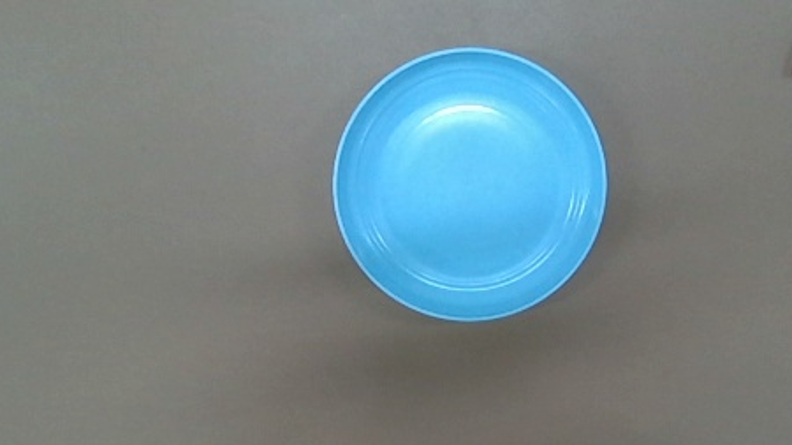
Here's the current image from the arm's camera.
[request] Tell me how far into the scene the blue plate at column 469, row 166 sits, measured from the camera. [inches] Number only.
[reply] 20.0
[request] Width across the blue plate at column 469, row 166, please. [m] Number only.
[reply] 0.196
